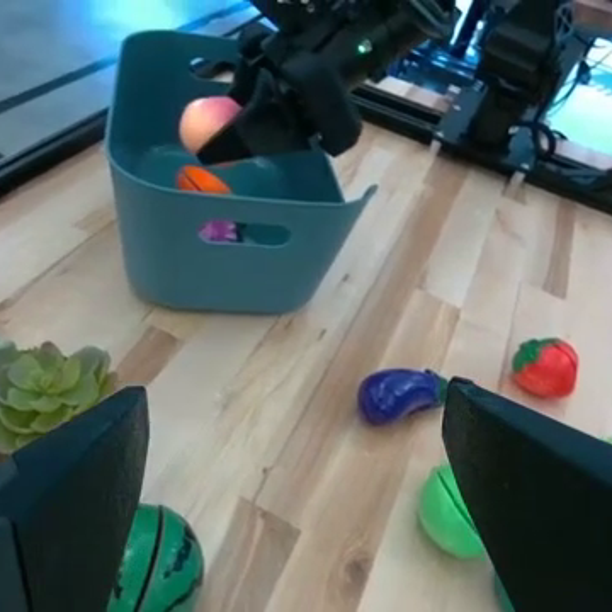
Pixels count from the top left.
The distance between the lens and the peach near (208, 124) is 394 millimetres.
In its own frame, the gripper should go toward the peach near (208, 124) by 35 millimetres to the left and 47 millimetres up.
